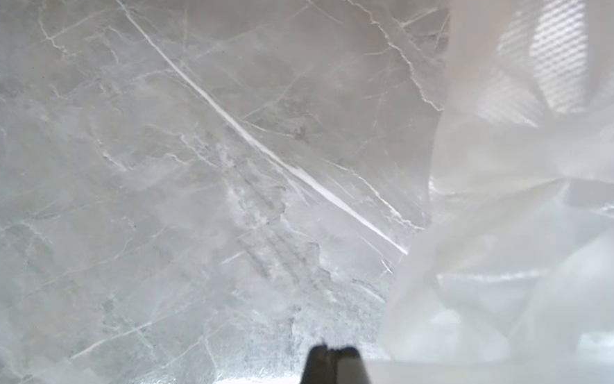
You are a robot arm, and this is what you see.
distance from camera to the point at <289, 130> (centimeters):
31
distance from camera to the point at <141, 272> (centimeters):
31
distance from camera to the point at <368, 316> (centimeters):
32
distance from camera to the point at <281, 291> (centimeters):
32
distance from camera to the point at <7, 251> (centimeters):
30
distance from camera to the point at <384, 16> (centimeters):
31
